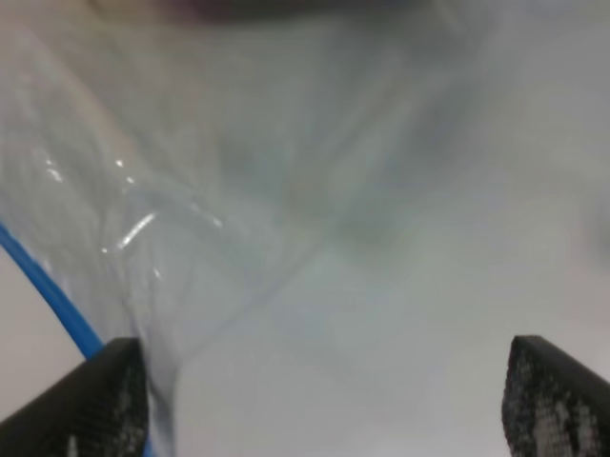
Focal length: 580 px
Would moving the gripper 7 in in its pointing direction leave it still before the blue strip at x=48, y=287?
No

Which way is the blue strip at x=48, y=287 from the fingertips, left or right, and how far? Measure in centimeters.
Left by 10.3 cm

